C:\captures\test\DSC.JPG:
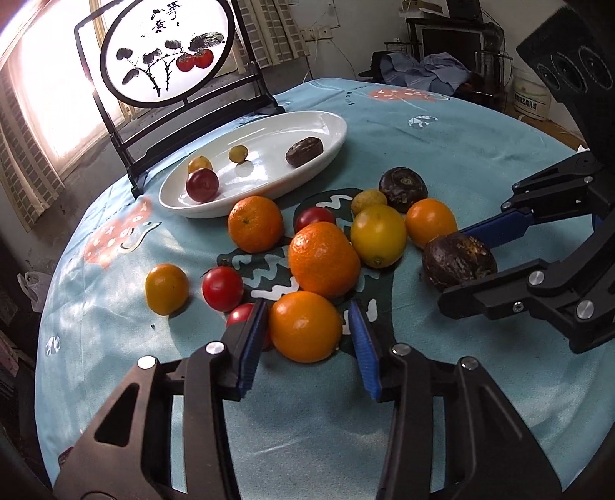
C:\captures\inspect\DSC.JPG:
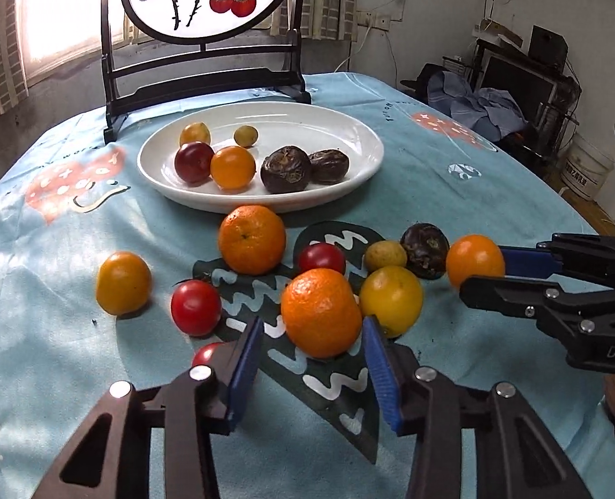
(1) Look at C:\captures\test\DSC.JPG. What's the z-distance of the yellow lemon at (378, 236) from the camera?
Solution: approx. 13.6 centimeters
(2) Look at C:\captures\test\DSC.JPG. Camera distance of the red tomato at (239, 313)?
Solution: approx. 12.5 centimeters
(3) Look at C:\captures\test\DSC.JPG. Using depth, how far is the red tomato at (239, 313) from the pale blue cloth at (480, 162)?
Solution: approx. 28.1 centimeters
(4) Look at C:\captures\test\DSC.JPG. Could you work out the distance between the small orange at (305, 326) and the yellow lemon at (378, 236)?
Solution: approx. 6.9 centimeters
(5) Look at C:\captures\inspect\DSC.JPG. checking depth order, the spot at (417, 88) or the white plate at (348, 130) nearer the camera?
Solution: the white plate at (348, 130)
